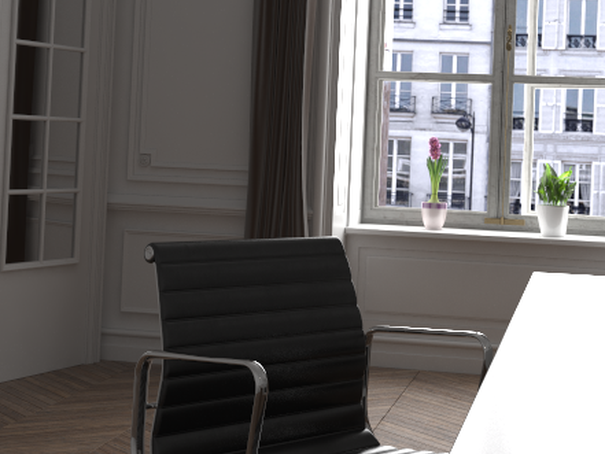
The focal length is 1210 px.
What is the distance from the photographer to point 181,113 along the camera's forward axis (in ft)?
19.6

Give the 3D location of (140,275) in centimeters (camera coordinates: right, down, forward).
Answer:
(-79, 23, 606)

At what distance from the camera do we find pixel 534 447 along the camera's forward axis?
1.53 metres

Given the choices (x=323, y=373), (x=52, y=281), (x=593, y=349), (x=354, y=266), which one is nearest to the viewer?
(x=593, y=349)

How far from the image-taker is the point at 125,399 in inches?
206

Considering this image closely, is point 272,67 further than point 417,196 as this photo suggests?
No

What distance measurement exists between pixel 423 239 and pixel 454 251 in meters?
0.17

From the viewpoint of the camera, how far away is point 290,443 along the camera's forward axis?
2.40 meters

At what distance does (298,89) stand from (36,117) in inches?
47.6

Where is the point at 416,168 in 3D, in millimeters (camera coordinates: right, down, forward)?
(870, -451, 9229)

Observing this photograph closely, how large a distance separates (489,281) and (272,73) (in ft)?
4.89

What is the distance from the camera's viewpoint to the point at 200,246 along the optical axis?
2.31m

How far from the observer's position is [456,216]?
20.8 feet

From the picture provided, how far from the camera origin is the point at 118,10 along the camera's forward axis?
6.02m

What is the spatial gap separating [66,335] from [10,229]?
25.9 inches

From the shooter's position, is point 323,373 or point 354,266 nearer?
point 323,373

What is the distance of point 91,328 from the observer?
236 inches

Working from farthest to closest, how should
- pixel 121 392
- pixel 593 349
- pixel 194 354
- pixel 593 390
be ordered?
pixel 121 392 > pixel 593 349 > pixel 194 354 > pixel 593 390

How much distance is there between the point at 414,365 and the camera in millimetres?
6120

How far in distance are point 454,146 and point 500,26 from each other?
2982 millimetres

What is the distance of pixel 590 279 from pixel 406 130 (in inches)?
226

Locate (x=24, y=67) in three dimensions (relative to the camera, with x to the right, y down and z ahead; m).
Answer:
(-1.24, -0.71, 5.44)

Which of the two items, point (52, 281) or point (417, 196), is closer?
point (52, 281)
